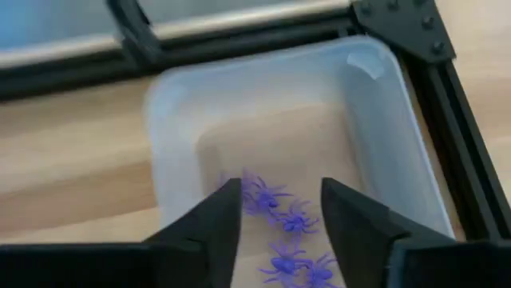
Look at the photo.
how much left or right till im lined up with the black frame rail near (239,35)
It comes to 27 mm to the left.

how far forward along the approach axis is the black frame rail near (239,35) relative to the finger tips
Estimated 114 mm.

